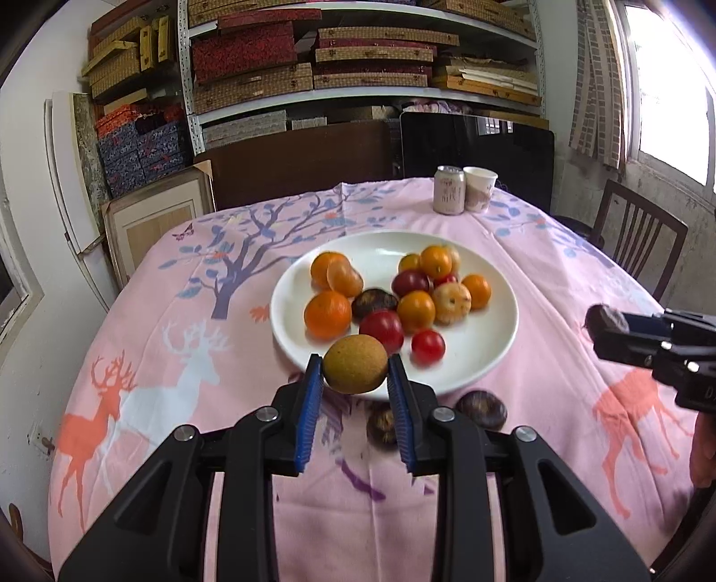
Prompt: Identify whichever of point <381, 102> and point <209, 350> lies farther from the camera.
A: point <209, 350>
B: point <381, 102>
Response: B

Prompt: Identify whichever of point <330, 435> and point <582, 216> lies farther from the camera.
A: point <582, 216>
B: point <330, 435>
Response: A

Prompt: Identify whichever of point <381, 194> and point <546, 331> lies farther from the camera.
A: point <546, 331>
B: point <381, 194>
Response: B

